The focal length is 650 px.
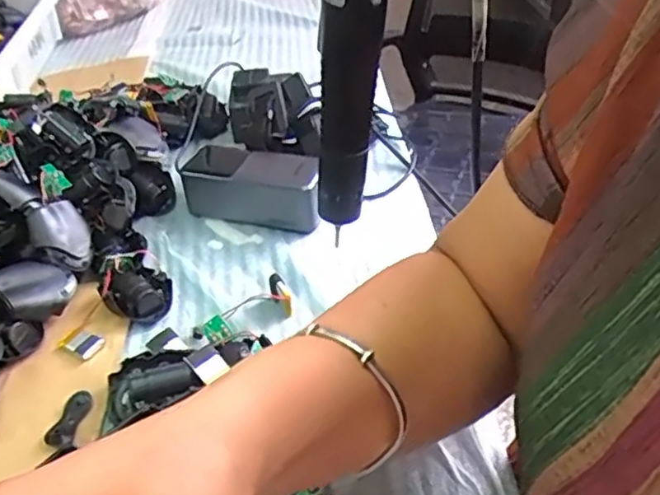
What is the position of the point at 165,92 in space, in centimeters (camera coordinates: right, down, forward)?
(-18.9, -17.7, 74.3)

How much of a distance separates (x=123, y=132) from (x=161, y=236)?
0.118m

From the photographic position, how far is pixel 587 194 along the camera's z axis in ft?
0.848

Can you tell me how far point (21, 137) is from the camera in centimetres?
57.6

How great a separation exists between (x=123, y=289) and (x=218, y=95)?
346 millimetres

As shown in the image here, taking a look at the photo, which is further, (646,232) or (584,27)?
(584,27)

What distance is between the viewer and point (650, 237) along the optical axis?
225 millimetres

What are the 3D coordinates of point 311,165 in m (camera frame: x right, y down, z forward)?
(-0.017, -0.073, 0.580)

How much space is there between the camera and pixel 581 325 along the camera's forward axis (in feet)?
0.812

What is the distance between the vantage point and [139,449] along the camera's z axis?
188mm

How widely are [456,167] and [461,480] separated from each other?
0.861m

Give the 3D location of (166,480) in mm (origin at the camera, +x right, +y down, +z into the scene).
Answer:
(-46, 65, 179)

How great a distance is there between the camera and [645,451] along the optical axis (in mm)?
215

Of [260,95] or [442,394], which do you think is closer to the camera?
[442,394]

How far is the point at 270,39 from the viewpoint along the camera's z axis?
93.7 cm

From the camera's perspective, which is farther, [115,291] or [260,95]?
[260,95]

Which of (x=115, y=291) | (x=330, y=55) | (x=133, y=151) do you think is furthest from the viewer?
(x=133, y=151)

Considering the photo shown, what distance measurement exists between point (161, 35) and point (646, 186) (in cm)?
86.9

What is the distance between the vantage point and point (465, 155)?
121.5 centimetres

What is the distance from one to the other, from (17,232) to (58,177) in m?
0.059

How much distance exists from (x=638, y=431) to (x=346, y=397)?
10.5cm

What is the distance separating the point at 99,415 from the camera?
43.4cm

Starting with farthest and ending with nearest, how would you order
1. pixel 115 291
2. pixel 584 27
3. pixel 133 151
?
1. pixel 133 151
2. pixel 115 291
3. pixel 584 27
